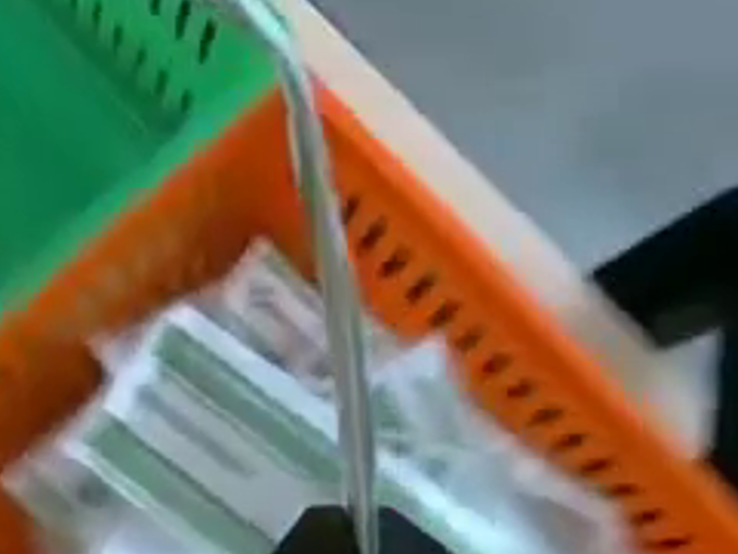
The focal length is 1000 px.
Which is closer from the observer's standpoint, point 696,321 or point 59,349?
point 59,349

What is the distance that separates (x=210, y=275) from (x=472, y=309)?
56mm

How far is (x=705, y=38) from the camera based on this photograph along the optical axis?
4.543 ft

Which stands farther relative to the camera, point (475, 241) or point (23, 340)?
point (475, 241)

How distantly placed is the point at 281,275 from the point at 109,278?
0.124ft

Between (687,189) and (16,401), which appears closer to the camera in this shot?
(16,401)

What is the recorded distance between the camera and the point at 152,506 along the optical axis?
167 millimetres

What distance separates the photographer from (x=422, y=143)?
0.838 ft

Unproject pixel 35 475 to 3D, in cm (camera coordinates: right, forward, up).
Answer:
(-6.1, 17.5, -3.6)

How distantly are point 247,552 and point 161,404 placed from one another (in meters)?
0.030

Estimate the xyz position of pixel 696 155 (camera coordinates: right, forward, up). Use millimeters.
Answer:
(409, 1325, 149)

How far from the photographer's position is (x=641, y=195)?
4.214 feet

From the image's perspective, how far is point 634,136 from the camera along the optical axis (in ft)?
4.290

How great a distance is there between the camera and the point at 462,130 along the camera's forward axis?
48.94 inches

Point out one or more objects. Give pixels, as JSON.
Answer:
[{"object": "orange plastic mesh basket", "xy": [616, 484]}]

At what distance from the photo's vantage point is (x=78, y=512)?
0.172m

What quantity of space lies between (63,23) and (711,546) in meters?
0.176

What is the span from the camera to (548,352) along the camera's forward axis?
0.189m
